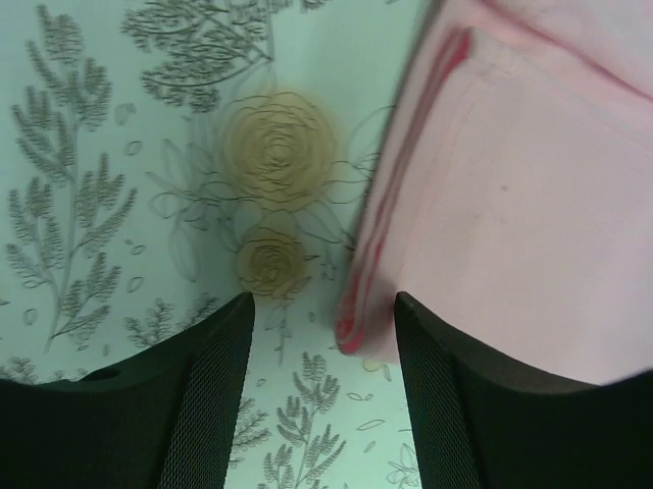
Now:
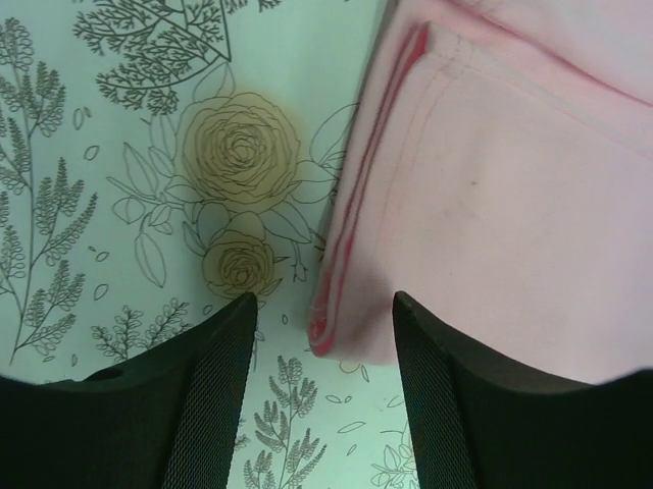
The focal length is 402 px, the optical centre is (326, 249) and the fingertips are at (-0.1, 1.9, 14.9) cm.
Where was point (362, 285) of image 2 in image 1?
[390, 286]
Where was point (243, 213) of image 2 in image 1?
[277, 211]
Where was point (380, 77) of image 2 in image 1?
[418, 81]
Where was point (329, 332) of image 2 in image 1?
[355, 331]
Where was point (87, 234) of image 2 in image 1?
[125, 228]
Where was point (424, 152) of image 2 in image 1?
[458, 156]
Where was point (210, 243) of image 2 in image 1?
[243, 240]
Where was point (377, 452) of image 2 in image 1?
[394, 450]
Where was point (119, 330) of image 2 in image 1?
[152, 322]
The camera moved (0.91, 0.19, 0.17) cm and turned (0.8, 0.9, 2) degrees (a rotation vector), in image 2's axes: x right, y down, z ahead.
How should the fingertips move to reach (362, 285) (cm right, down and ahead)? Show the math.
Match in image 1: (390, 286)
Lens distortion: small
With the camera's turn undone = (390, 286) rotated by (-0.8, -0.9, -2) degrees = (385, 289)
Disparity in x = 385 - 362 = 23 px
Pixels from centre = 385 - 326 = 59 px
Depth = (focal length * move right - pixels from centre * move ahead) / disparity = (402 * 0.91 - 59 * 0.17) / 23 = (365.82 - 10.03) / 23 = 355.79 / 23 = 15.5 cm
Right of the camera = (x - centre x) * depth / focal length = (362 - 326) * 15.5 / 402 = 1.4 cm
Down from the camera = (y - centre y) * depth / focal length = (285 - 249) * 15.5 / 402 = 1.4 cm
From the fingertips = (right, down, depth) - fingertips = (1.4, 1.4, 15.5) - (-0.1, 1.9, 14.9) = (1.5, -0.5, 0.6) cm
If I closed now, would that point be between the fingertips? maybe
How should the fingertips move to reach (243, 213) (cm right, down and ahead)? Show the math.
Match in image 1: (277, 211)
Lens distortion: small
With the camera's turn undone = (277, 211) rotated by (-0.8, -0.9, -2) degrees = (269, 218)
Disparity in x = 269 - 243 = 26 px
Pixels from centre = 269 - 326 = -57 px
Depth = (focal length * move right - pixels from centre * move ahead) / disparity = (402 * 0.91 - (-57) * 0.17) / 26 = (365.82 - (-9.69)) / 26 = 375.51 / 26 = 14.4 cm
Right of the camera = (x - centre x) * depth / focal length = (243 - 326) * 14.4 / 402 = -3.0 cm
Down from the camera = (y - centre y) * depth / focal length = (213 - 249) * 14.4 / 402 = -1.3 cm
From the fingertips = (right, down, depth) - fingertips = (-3.0, -1.3, 14.4) - (-0.1, 1.9, 14.9) = (-2.9, -3.2, -0.5) cm
If I closed now, would that point be between the fingertips? no
